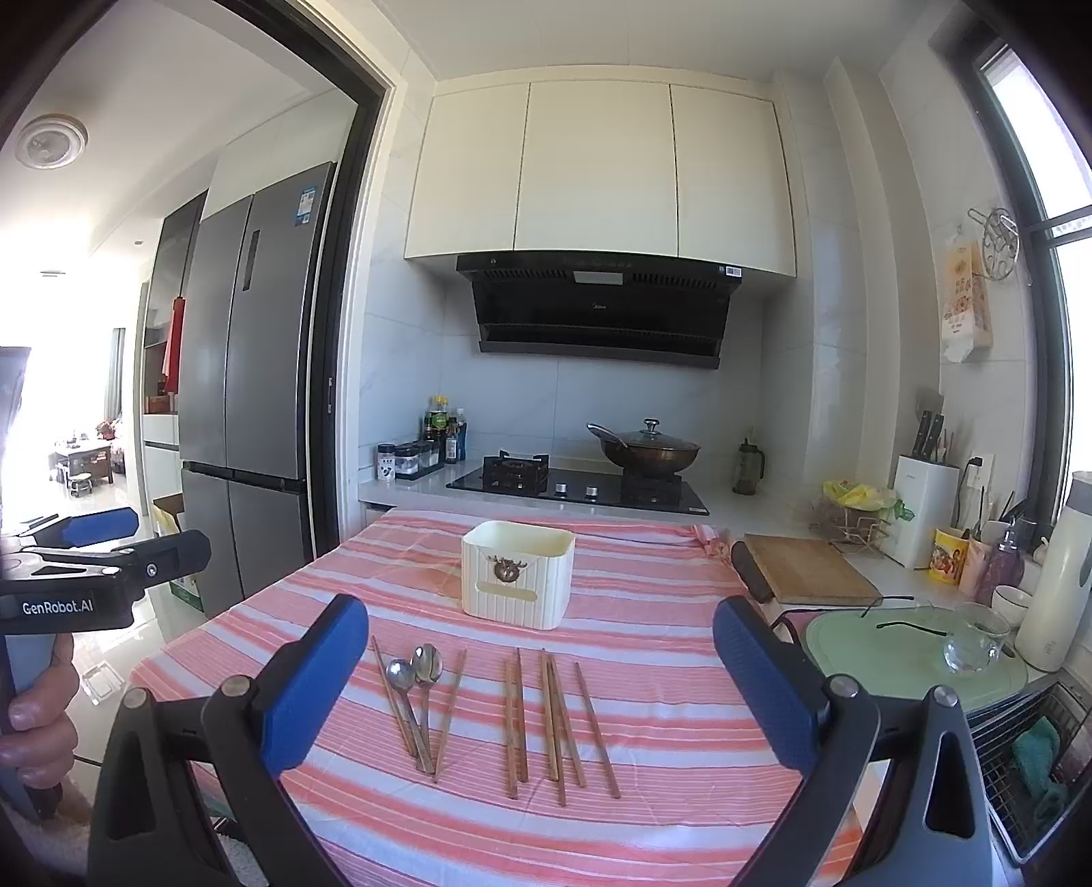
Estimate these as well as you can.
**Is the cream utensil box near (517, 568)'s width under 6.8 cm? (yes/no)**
no

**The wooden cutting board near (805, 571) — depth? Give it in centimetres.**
It's 64.4 cm away.

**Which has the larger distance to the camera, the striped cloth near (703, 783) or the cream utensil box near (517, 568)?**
My answer is the cream utensil box.

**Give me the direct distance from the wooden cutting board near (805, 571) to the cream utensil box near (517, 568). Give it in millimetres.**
It comes to 525 mm.

